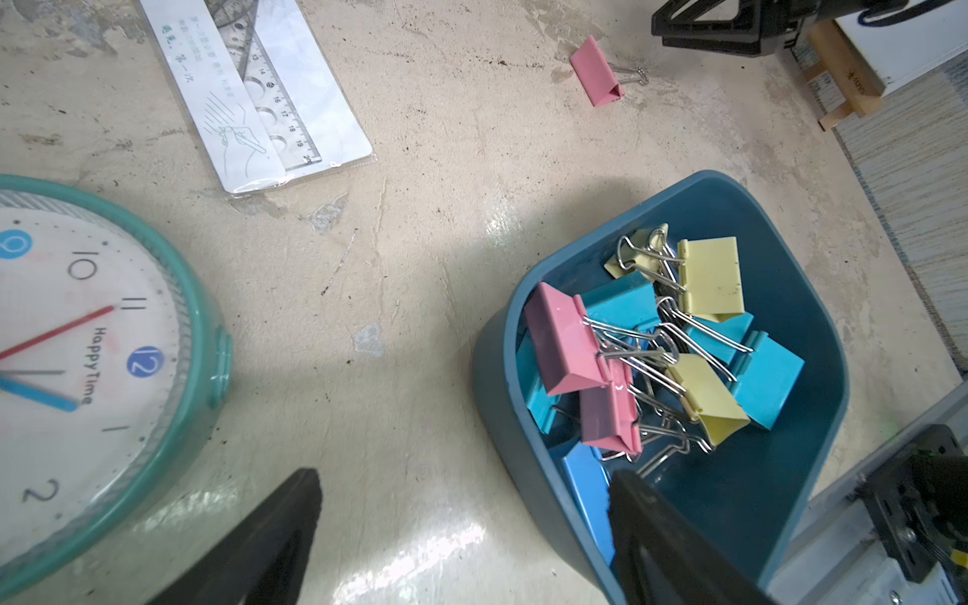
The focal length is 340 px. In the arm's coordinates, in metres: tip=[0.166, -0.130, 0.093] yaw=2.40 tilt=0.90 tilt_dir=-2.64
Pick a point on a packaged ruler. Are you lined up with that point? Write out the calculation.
Packaged ruler: at (250, 89)
Spot straight below the gripper: (414, 465)
Gap right in the picture ≈ -0.100 m
Gap up in the picture ≈ 0.171 m
Picture right, in the arm's axes = (cos(yaw), sin(yaw)) = (cos(2.40), sin(2.40)) = (-0.737, 0.675)
Picture up, in the arm's axes = (-sin(yaw), cos(yaw)) = (-0.675, -0.737)
Move = gap right · picture right + gap up · picture up = -0.100 · (-0.737, 0.675) + 0.171 · (-0.675, -0.737) = (-0.042, -0.194) m
Goal = tip + move = (0.166, -0.130) + (-0.042, -0.194) = (0.124, -0.324) m
Length of the move = √((-0.042)² + (-0.194)²) = 0.198 m
Lined up (within 0.02 m)? 0.198 ≥ 0.02, so no
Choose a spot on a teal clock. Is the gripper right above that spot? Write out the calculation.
Teal clock: at (79, 366)
Spot straight below the gripper: (414, 465)
Gap right in the picture ≈ -0.114 m
Gap up in the picture ≈ 0.031 m
Picture right, in the arm's axes = (cos(yaw), sin(yaw)) = (cos(2.40), sin(2.40)) = (-0.737, 0.675)
Picture up, in the arm's axes = (-sin(yaw), cos(yaw)) = (-0.675, -0.737)
Move = gap right · picture right + gap up · picture up = -0.114 · (-0.737, 0.675) + 0.031 · (-0.675, -0.737) = (0.063, -0.100) m
Goal = tip + move = (0.166, -0.130) + (0.063, -0.100) = (0.229, -0.230) m
Length of the move = √(0.063² + (-0.100)²) = 0.118 m
Lined up (within 0.02 m)? 0.118 ≥ 0.02, so no
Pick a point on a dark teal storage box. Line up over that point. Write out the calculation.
Dark teal storage box: at (760, 472)
Spot straight below the gripper: (414, 465)
Gap right in the picture ≈ 0.192 m
Gap up in the picture ≈ -0.006 m
Picture right, in the arm's axes = (cos(yaw), sin(yaw)) = (cos(2.40), sin(2.40)) = (-0.737, 0.675)
Picture up, in the arm's axes = (-sin(yaw), cos(yaw)) = (-0.675, -0.737)
Move = gap right · picture right + gap up · picture up = 0.192 · (-0.737, 0.675) + (-0.006) · (-0.675, -0.737) = (-0.137, 0.134) m
Goal = tip + move = (0.166, -0.130) + (-0.137, 0.134) = (0.029, 0.004) m
Length of the move = √((-0.137)² + 0.134²) = 0.192 m
Lined up already (within 0.02 m)? 0.192 ≥ 0.02, so no
